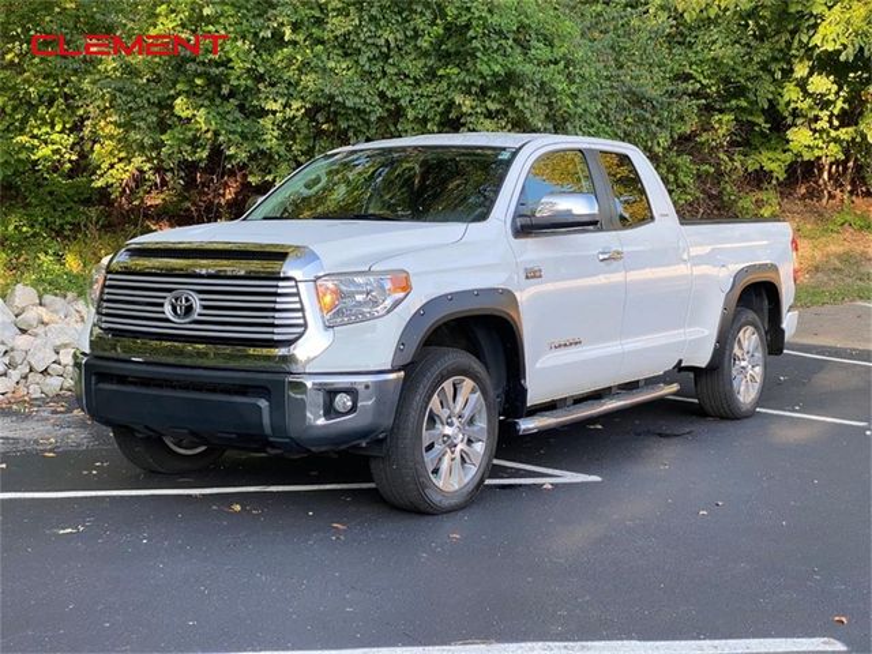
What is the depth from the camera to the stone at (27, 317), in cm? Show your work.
Opposite edges: (15, 320), (42, 320)
True size across the line of sight ≈ 22.9 cm
Size in the image = 42 - 15 = 27 px
Focal length ≈ 1050 px
Depth = focal length · true size / size in the image = 1050 · 22.9 / 27 = 890.6 cm
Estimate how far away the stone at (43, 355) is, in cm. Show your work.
Opposite edges: (29, 365), (52, 345)
True size across the line of sight ≈ 25.0 cm
Size in the image = √((52 - 29)² + (365 - 345)²) = 30 px
Depth = focal length · true size / size in the image = 1050 · 25.0 / 30 = 875.0 cm
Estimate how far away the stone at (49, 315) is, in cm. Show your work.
Opposite edges: (36, 308), (61, 320)
True size across the line of sight ≈ 23.9 cm
Size in the image = √((61 - 36)² + (320 - 308)²) = 28 px
Depth = focal length · true size / size in the image = 1050 · 23.9 / 28 = 896.2 cm
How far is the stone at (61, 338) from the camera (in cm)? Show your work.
Opposite edges: (44, 333), (80, 333)
True size across the line of sight ≈ 30.5 cm
Size in the image = 80 - 44 = 36 px
Depth = focal length · true size / size in the image = 1050 · 30.5 / 36 = 889.6 cm
